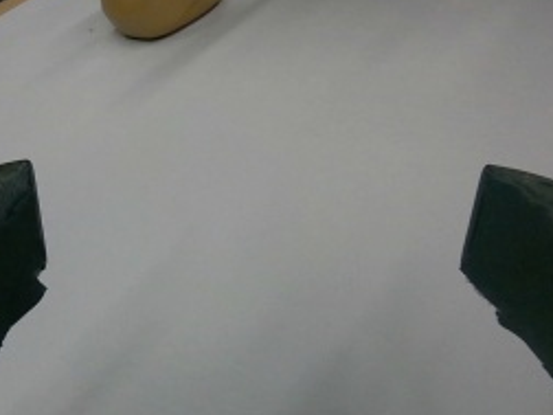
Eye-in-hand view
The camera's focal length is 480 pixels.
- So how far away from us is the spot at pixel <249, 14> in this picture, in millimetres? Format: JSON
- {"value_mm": 316}
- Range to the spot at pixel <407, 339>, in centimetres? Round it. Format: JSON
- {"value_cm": 15}
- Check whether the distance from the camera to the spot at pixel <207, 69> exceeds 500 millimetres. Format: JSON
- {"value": false}
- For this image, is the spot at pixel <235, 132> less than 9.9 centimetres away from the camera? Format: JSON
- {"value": false}
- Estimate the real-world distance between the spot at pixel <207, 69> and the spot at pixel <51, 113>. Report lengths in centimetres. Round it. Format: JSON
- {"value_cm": 9}
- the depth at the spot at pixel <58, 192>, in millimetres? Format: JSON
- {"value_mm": 215}
